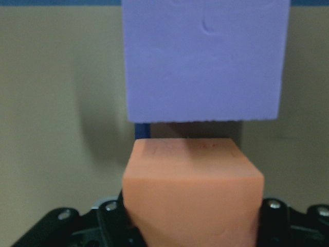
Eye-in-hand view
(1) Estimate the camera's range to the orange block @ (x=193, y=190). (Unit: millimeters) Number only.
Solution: 105
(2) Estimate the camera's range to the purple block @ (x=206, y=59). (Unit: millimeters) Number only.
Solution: 89
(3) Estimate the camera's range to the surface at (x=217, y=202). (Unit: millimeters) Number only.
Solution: 106
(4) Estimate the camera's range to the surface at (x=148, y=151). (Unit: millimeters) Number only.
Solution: 130
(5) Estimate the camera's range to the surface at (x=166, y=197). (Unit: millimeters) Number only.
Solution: 106
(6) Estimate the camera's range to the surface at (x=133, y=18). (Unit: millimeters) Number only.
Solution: 85
